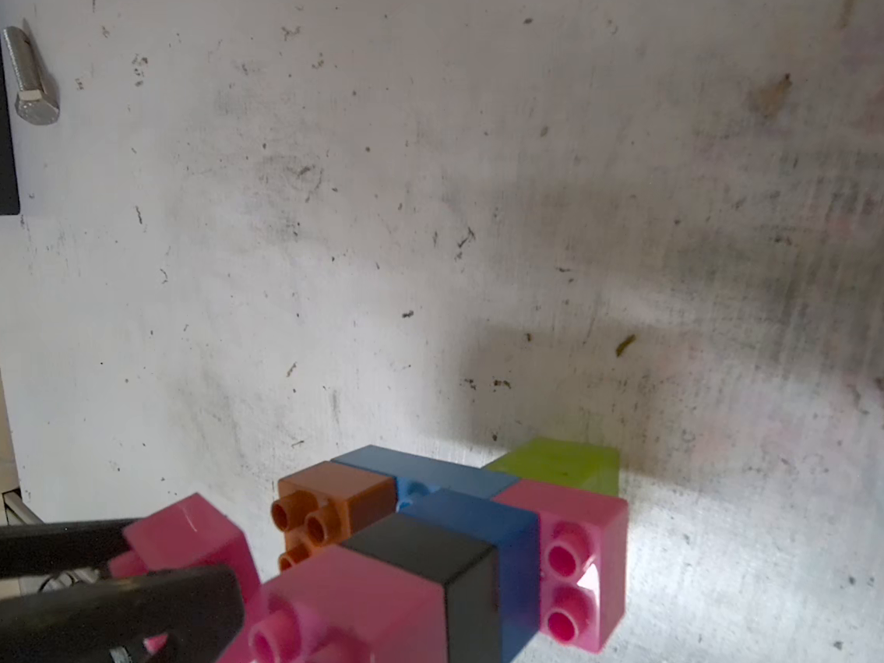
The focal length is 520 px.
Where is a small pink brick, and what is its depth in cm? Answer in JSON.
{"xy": [184, 535], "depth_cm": 13.8}
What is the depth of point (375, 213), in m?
0.211
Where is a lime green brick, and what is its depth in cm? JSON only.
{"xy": [547, 461], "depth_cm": 17.4}
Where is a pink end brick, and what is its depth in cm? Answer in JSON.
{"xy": [584, 520], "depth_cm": 13.3}
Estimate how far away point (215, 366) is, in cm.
29.6
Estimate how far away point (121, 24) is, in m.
0.286
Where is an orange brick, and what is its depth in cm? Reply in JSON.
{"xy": [335, 500], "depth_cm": 15.4}
